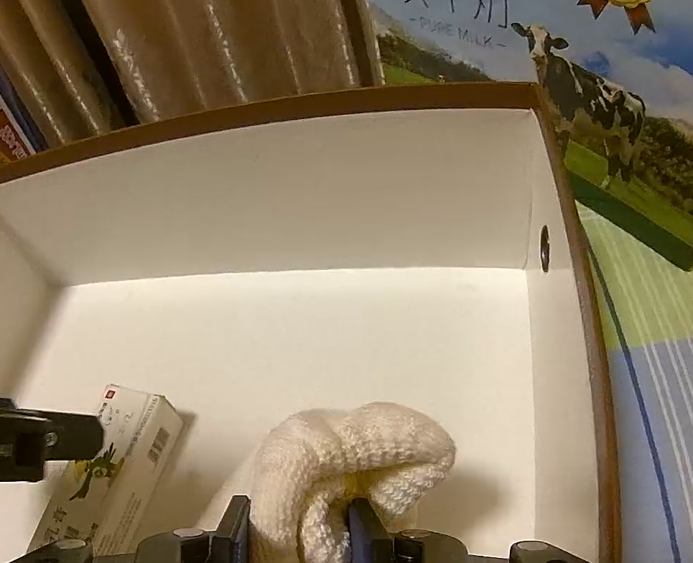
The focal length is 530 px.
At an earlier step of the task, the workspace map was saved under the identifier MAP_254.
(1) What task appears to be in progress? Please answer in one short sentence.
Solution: The gripper appears to be picking up or putting down a white knitted item in an open box.
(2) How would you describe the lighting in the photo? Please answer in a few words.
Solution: Warm indoor lighting with soft shadows
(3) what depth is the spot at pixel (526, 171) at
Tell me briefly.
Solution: Around 24.1 cm.
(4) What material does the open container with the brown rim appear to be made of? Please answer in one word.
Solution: Cardboard
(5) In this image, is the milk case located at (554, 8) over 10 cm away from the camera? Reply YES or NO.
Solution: YES.
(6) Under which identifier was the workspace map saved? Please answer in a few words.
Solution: MAP_254
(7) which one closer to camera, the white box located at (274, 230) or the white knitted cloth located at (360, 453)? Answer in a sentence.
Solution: I'd say the white knitted cloth.
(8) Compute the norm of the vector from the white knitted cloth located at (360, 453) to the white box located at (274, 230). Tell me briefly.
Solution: Just about 19.6 cm.
